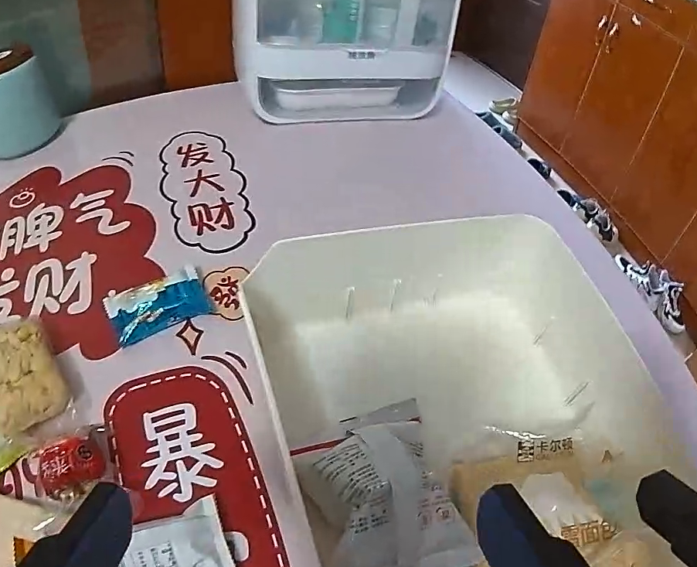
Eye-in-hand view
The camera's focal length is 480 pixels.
[request] Tell me whether the teal canister at (13, 104) is closer to the camera than the blue pack at (160, 305).
[reply] no
[request] Looking from the camera, how much further away is the white dispenser cabinet at (349, 8) than the white bin at (457, 240), in cm? Number only.
[reply] 14.1
[request] What depth does the camera see the yellow cracker pack at (18, 379) at, in cm? Number only.
[reply] 26.0
[request] Is distance camera to the silver pack at (380, 495) smaller than 10 centimeters?
[reply] no
[request] Say the depth of the surface at (196, 302). Give it in cm. Number only.
[reply] 35.0
